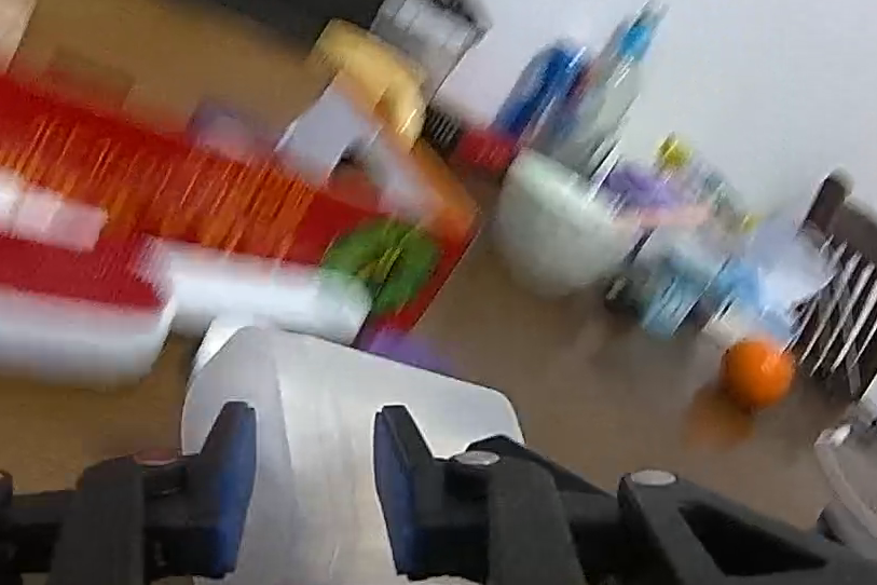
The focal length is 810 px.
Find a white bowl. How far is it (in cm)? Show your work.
Position in the image: (560, 239)
Edges: (501, 191), (609, 275)
Apparent size = √((609 - 501)² + (275 - 191)²) = 137 px
Actual size ≈ 10.8 cm
Depth = focal length × actual size / apparent size = 810 × 10.8 / 137 = 63.9 cm
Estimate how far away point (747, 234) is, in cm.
88.2
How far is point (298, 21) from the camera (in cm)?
72.8
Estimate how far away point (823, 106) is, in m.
1.058
